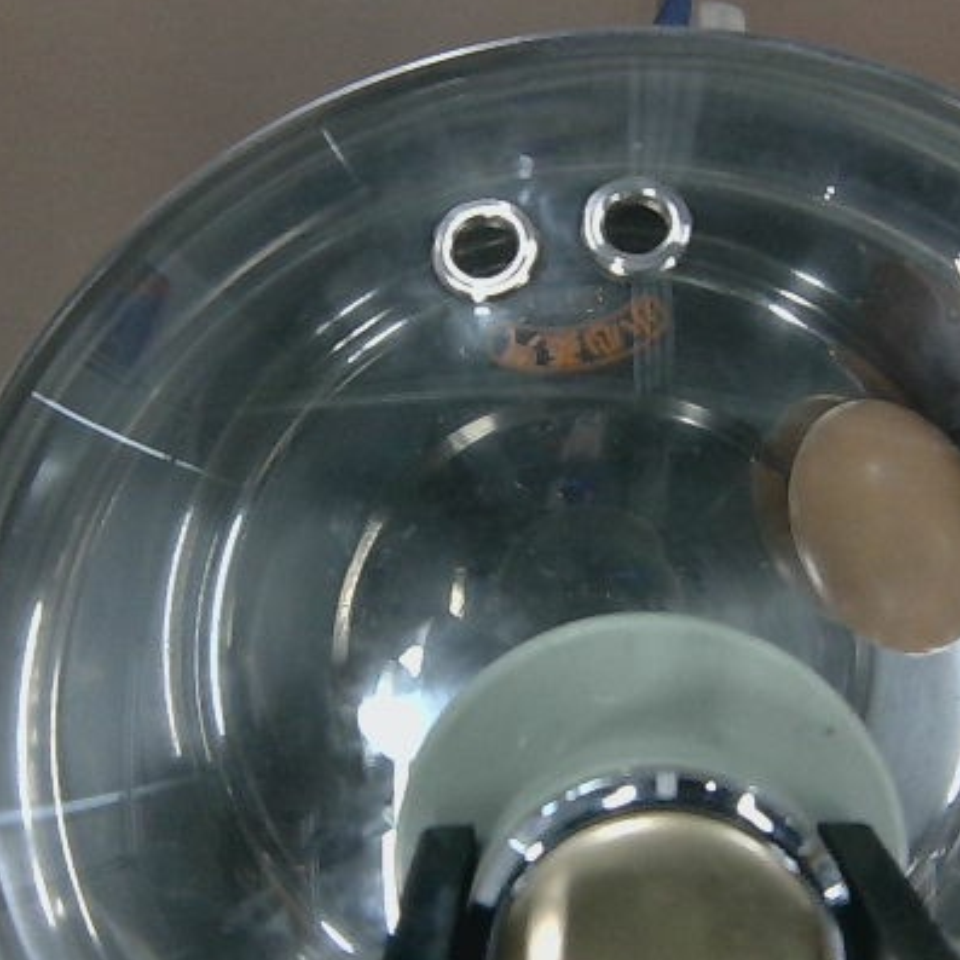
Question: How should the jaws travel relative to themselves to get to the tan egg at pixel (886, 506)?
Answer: right 0.058 m, up 0.046 m and forward 0.085 m

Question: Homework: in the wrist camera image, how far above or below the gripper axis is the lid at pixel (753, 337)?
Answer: up 0.082 m

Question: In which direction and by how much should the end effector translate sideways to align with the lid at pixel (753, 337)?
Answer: right 0.031 m

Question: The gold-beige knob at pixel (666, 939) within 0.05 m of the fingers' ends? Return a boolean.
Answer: true

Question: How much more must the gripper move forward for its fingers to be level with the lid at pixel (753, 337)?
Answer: 0.102 m

